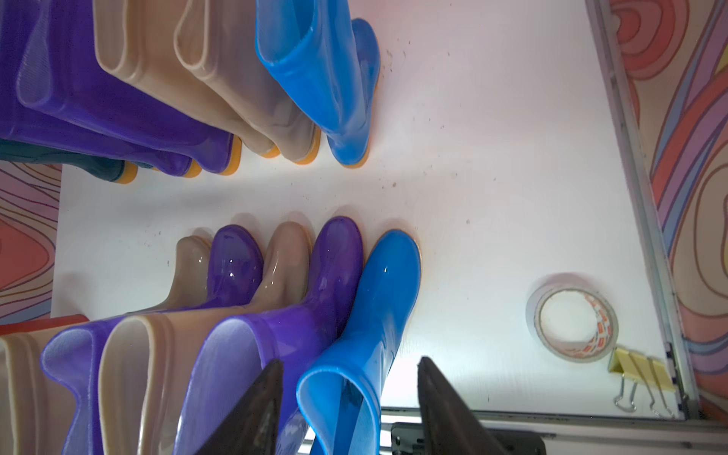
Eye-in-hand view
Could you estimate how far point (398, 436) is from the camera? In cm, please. 38.7 centimeters
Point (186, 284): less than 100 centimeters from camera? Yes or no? yes
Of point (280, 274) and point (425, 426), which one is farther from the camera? point (280, 274)
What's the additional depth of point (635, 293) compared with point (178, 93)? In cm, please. 6.2 centimeters
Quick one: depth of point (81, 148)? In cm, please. 33.1 centimeters
